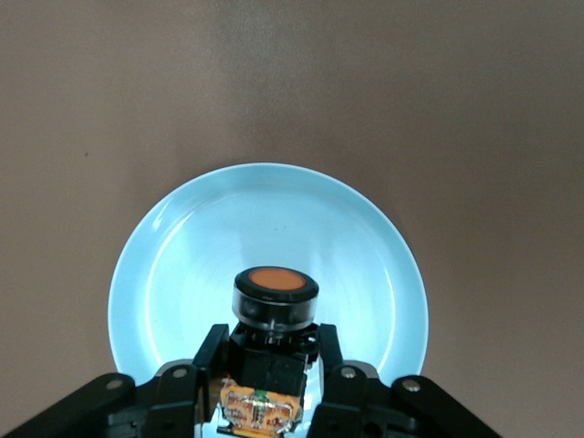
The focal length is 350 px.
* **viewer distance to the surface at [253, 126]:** 217 mm
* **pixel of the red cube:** no red cube visible
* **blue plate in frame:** yes
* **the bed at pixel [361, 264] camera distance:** not in view
